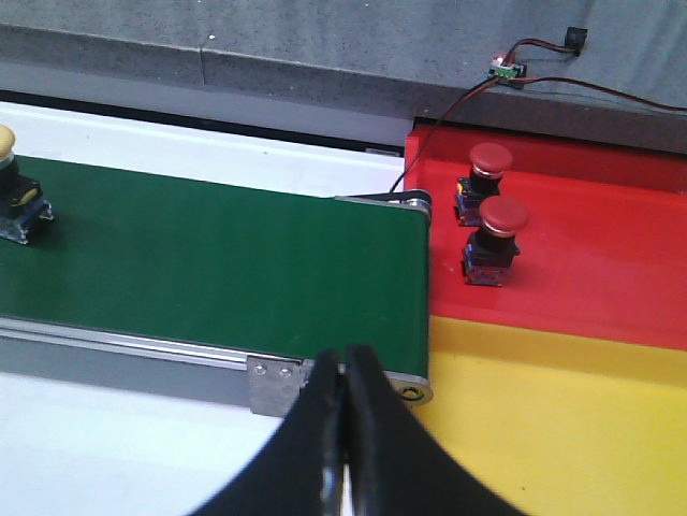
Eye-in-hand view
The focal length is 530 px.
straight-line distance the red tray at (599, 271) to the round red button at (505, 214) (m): 0.135
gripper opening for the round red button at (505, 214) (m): 0.036
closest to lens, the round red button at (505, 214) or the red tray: round red button
